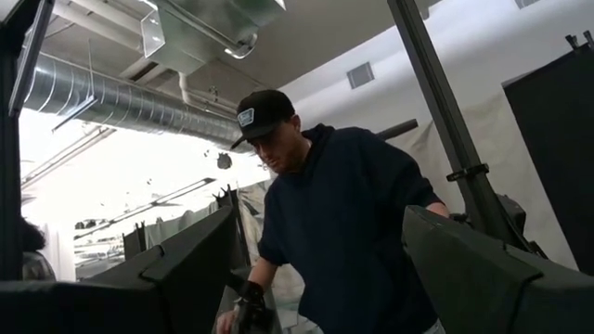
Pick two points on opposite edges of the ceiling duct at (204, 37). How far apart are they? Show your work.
True size: about 84.8 cm
Endpoints: (143, 37), (256, 37)
Size in pixels = 256 - 143 = 113 px
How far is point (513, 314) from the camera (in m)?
0.06
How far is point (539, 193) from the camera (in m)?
1.61
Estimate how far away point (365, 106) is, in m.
2.93
